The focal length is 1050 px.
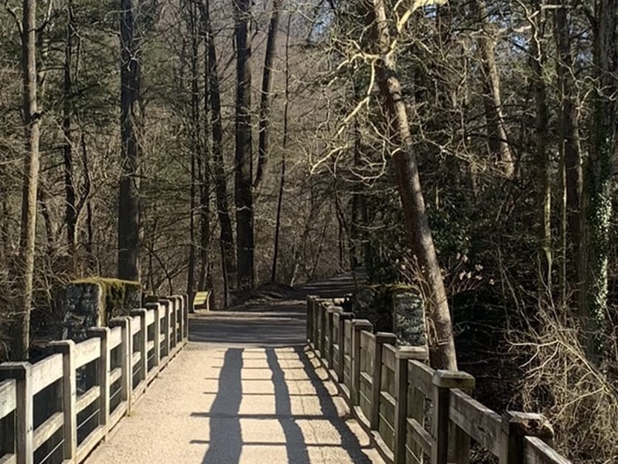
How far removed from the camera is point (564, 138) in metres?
15.5

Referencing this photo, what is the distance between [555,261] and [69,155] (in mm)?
10807

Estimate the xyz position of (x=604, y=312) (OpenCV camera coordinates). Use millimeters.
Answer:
(4163, 1146, 15474)

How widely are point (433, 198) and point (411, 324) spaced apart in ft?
23.4

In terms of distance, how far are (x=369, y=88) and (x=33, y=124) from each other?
18.8 ft

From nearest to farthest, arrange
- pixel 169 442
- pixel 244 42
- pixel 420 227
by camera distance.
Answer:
pixel 169 442, pixel 420 227, pixel 244 42

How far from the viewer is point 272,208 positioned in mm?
46435

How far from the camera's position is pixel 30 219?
51.9 ft

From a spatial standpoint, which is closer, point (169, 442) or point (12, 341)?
point (169, 442)

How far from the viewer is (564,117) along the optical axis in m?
15.5

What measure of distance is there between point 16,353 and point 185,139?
1449 centimetres

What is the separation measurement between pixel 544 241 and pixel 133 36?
32.3 feet

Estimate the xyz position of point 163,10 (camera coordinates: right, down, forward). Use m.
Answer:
(-4.34, -6.64, 31.18)

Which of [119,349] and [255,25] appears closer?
[119,349]

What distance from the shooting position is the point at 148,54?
89.5ft

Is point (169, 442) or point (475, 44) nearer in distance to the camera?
point (169, 442)

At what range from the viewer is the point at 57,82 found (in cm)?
2359

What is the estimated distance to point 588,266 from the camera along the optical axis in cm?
1524

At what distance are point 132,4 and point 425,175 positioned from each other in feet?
23.3

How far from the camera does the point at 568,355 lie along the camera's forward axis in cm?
1197

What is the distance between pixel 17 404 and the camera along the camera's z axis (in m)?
5.71

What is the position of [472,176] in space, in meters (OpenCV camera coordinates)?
(3.18, -1.08, 21.05)

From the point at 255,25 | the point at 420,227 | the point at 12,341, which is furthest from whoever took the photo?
the point at 255,25
